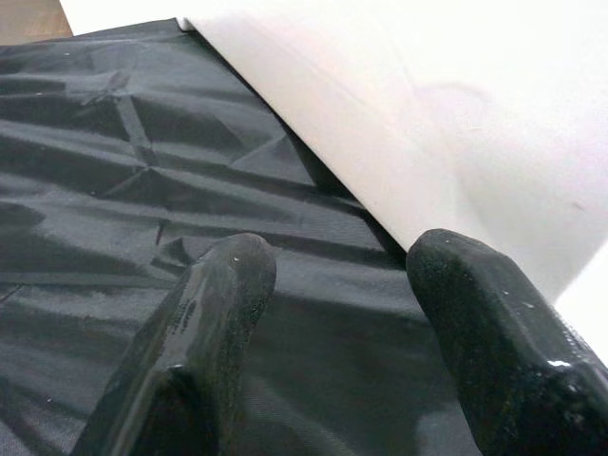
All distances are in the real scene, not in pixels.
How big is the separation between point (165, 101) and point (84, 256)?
16.2cm

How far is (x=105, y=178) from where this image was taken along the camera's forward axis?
0.815ft

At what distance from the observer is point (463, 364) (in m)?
0.07

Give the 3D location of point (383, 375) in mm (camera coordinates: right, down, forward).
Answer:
(32, 59, 156)

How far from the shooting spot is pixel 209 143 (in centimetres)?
27.3

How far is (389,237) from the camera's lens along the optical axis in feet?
0.68

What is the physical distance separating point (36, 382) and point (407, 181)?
0.588 ft

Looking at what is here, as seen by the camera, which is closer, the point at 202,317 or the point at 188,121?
the point at 202,317

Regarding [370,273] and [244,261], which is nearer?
[244,261]

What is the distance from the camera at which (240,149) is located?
0.879ft

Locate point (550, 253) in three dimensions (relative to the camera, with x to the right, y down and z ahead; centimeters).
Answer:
(7.5, 0.8, 11.8)

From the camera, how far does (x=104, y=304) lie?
18.1 centimetres

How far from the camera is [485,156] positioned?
12.8 centimetres

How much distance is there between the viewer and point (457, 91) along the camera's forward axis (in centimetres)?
13.2

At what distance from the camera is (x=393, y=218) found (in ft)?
0.63

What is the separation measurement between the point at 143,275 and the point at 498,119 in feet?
0.55

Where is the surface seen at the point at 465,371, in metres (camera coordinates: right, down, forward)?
(0.030, 0.027, 0.072)

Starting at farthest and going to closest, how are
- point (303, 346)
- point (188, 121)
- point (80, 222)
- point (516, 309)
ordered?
point (188, 121) → point (80, 222) → point (303, 346) → point (516, 309)

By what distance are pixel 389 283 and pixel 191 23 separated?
34.8 cm

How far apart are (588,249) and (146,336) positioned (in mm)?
115

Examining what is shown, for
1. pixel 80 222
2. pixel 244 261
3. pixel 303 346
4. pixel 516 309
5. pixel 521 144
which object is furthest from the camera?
pixel 80 222

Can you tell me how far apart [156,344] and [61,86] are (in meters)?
0.36
